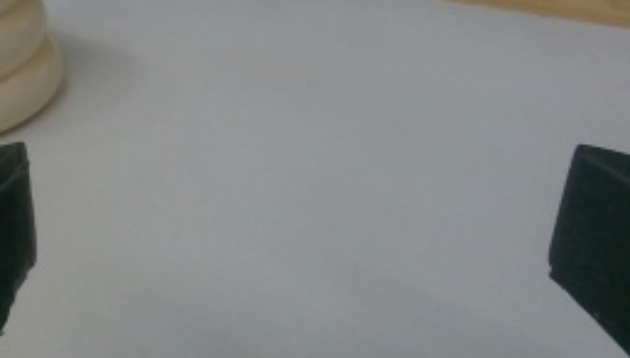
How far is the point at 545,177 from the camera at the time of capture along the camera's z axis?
0.260 m

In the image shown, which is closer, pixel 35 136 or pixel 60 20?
pixel 35 136

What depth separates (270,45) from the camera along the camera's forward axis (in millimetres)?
352

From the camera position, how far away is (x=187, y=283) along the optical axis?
0.216m

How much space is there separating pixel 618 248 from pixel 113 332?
0.570 feet

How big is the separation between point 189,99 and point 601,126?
0.715ft

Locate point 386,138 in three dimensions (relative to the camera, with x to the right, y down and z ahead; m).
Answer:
(0.035, -0.021, 0.281)

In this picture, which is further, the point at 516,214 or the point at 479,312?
the point at 516,214

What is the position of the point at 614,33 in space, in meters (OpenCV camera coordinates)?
(0.184, -0.092, 0.354)

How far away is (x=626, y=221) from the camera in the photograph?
0.264ft

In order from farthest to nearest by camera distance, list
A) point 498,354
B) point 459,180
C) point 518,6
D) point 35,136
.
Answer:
1. point 518,6
2. point 35,136
3. point 459,180
4. point 498,354

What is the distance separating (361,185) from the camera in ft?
0.842

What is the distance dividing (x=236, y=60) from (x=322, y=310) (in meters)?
0.189

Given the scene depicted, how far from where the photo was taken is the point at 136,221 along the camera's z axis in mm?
239

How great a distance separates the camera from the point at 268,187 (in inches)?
10.06

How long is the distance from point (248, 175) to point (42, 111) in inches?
5.62

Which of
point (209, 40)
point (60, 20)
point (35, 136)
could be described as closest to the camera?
point (35, 136)

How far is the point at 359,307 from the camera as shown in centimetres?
21.0

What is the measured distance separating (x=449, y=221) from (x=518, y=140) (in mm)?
69

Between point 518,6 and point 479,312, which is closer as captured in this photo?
point 479,312

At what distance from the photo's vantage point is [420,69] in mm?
327

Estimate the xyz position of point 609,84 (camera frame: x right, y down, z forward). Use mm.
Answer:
(159, -53, 313)

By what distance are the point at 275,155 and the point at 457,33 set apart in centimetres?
16.5
